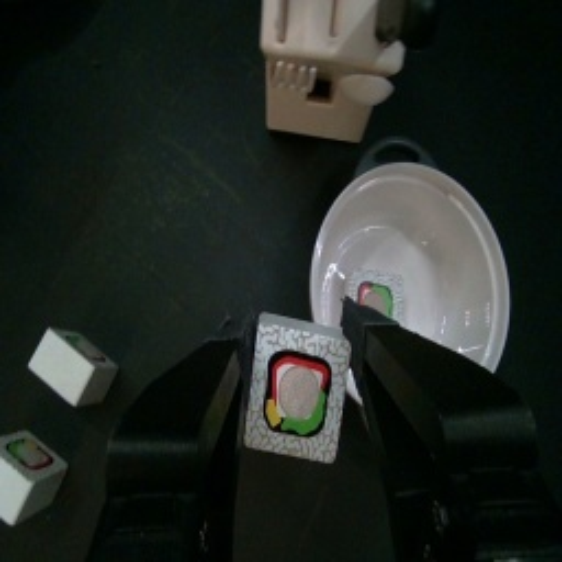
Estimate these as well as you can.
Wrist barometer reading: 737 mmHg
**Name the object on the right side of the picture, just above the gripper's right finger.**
It is a white bowl with a dark handle.

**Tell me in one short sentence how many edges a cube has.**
A cube has twelve edges.

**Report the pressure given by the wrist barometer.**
737 mmHg

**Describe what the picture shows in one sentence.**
A black gripper holds a small block with a sushi-roll picture on it above a dark surface, with a white bowl, two similar blocks and a beige object nearby.

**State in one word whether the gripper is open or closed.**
Closed

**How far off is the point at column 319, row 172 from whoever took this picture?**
272 millimetres

